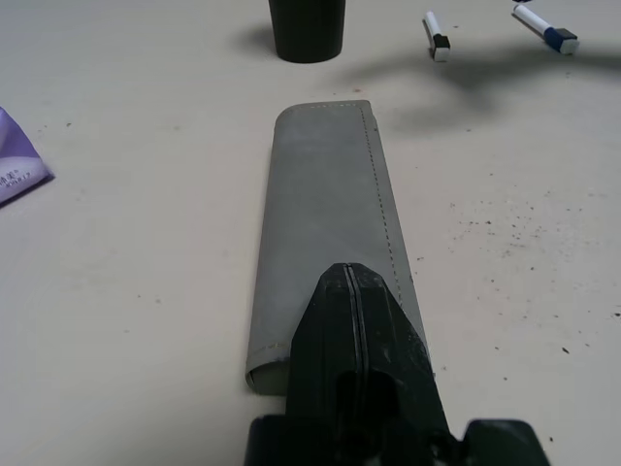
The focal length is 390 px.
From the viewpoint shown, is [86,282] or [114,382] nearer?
[114,382]

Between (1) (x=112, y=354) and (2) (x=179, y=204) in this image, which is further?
(2) (x=179, y=204)

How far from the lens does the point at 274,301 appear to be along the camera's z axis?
12.1 centimetres

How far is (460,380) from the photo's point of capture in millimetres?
130

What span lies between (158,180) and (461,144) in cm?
18.1

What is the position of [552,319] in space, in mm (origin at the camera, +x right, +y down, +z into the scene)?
(92, 32, 145)

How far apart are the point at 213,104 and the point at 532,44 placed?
0.923 ft

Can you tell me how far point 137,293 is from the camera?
6.41 inches

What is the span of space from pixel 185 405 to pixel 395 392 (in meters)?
0.085

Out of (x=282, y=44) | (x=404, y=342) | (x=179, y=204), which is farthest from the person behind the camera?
(x=282, y=44)

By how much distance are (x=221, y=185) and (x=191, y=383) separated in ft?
0.369

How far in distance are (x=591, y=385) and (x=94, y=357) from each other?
0.579ft

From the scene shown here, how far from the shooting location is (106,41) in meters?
0.387

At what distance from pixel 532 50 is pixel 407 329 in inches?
13.35

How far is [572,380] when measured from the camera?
12.8 cm

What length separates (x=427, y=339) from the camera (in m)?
0.142

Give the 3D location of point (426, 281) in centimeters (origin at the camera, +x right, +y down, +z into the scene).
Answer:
(4.8, 1.9, 16.0)

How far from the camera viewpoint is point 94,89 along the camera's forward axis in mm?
307

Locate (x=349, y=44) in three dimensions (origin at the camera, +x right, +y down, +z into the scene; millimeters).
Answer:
(35, -178, 353)

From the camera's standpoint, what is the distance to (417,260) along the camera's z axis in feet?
0.553

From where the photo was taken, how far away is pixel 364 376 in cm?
7.8

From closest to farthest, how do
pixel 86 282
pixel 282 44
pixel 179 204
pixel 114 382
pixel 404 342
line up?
pixel 404 342
pixel 114 382
pixel 86 282
pixel 179 204
pixel 282 44
